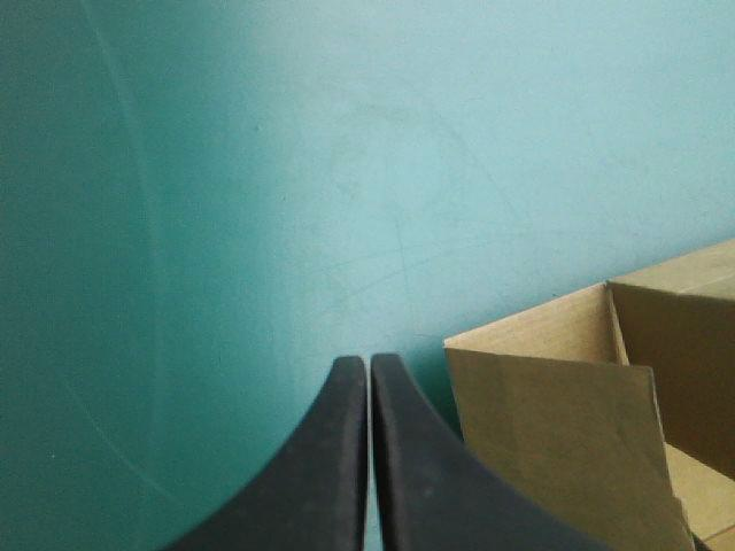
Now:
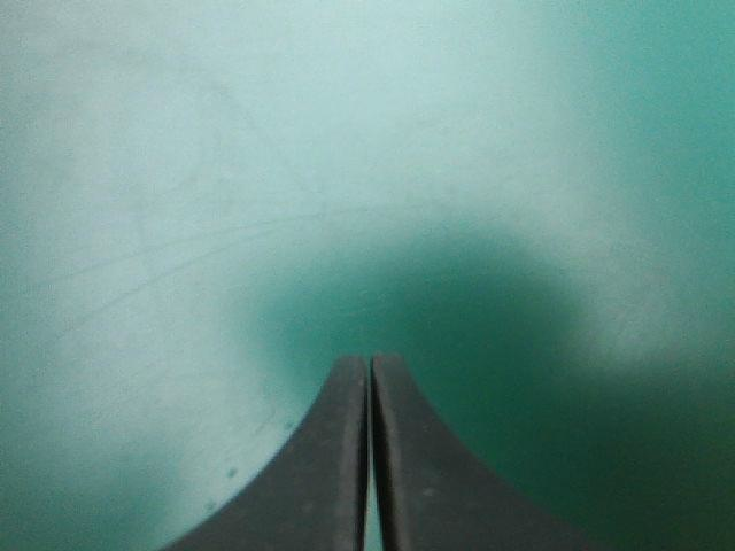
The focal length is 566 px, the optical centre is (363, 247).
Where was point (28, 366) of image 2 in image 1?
[332, 315]
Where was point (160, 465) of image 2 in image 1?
hidden
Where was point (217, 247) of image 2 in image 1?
[446, 250]
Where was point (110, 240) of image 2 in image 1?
[380, 241]
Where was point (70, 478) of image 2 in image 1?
hidden
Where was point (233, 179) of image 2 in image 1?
[461, 202]
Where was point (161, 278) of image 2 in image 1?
[409, 269]
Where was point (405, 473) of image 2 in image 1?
on the gripper
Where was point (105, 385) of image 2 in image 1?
[372, 333]
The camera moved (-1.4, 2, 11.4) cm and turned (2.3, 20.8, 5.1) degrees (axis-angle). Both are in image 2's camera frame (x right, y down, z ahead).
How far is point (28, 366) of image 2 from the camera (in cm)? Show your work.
In image 1: (332, 315)
Lens distortion: small
Corrected for the turn = (332, 315) rotated by (-2.3, -20.8, -5.1) degrees = (119, 358)
Parallax in x = 119 - 28 = 91 px
Pixels from centre = 119 - 363 = -244 px
Depth = (focal length × move right - pixels from centre × move ahead) / parallax = (566 × (-1.4) - (-244) × 11.4) / 91 = (-792.4 - (-2781.6)) / 91 = 1989.2 / 91 = 21.9 cm
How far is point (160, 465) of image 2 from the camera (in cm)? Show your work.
In image 1: hidden, so can't triangulate
Depth ≈ 23.5 cm
